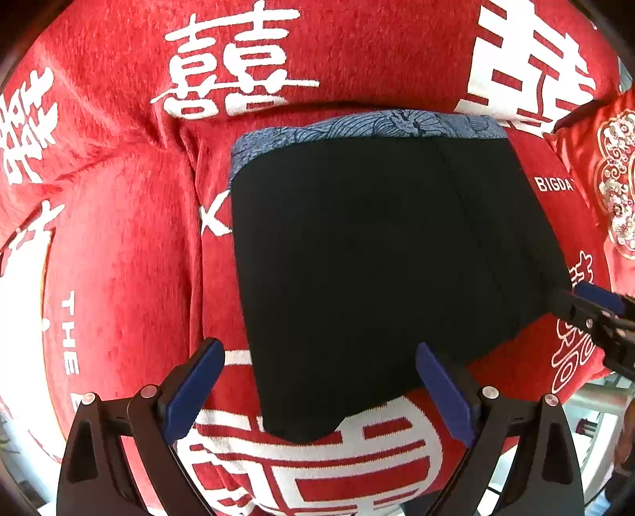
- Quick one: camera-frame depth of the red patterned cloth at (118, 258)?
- approximately 20.7 cm
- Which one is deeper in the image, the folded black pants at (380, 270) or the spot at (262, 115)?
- the spot at (262, 115)
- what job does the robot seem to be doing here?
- it seems to be folding or handling a piece of clothing.
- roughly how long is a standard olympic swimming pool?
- an olympic swimming pool is 50 metres long.
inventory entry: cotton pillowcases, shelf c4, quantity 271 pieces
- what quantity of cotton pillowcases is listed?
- 271 pieces
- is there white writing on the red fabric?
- yes, there are white characters and letters on it.
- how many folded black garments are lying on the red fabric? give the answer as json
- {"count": 1}
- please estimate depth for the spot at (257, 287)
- approximately 13.3 cm
